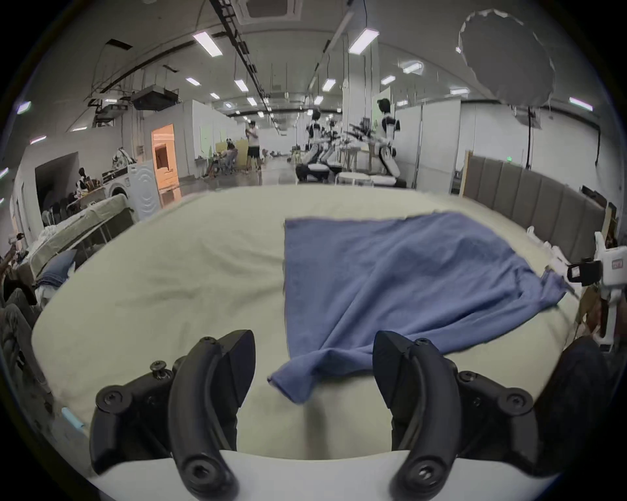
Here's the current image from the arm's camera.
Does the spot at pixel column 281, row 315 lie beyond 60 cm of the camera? no
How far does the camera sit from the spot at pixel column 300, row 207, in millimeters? 628 mm
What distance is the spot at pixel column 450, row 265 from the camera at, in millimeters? 296 mm
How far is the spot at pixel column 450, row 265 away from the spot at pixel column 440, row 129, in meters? 3.332 m
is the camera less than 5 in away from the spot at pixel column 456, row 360 no
